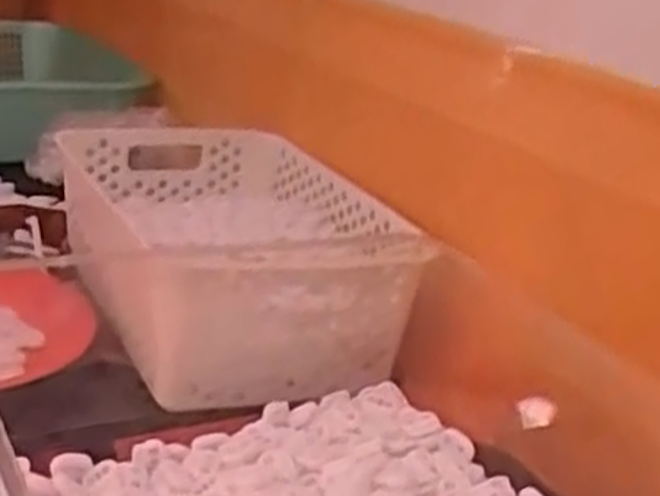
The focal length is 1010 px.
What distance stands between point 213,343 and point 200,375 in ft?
0.079

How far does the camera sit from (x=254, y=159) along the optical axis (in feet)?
3.035

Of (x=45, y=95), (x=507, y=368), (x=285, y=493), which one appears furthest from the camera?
(x=45, y=95)

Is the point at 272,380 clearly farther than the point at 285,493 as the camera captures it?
Yes

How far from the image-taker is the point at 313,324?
2.181 ft

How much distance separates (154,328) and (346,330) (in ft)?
0.416

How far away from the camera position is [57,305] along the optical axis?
692 millimetres

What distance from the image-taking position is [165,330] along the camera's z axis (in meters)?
0.649

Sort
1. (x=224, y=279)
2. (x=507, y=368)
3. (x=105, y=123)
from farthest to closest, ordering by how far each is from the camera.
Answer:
(x=105, y=123), (x=507, y=368), (x=224, y=279)

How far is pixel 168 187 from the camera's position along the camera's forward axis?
34.92 inches

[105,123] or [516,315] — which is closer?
[516,315]

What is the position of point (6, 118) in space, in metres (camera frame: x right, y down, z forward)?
(-0.332, -0.133, 1.018)

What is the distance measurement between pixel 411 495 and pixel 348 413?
85 millimetres

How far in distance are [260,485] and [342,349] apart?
0.184 meters

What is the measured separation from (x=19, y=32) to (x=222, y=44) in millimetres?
298

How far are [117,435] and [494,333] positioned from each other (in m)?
0.257

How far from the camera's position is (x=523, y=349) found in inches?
26.99

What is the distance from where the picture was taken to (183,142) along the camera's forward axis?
88.7cm

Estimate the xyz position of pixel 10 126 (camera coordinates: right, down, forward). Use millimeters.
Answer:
(-332, -127, 1031)

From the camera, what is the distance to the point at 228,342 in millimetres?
650

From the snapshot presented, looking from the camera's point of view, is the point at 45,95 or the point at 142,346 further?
the point at 45,95

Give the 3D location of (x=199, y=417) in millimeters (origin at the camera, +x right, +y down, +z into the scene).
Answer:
(-83, 108, 639)

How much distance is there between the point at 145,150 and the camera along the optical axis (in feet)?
2.830
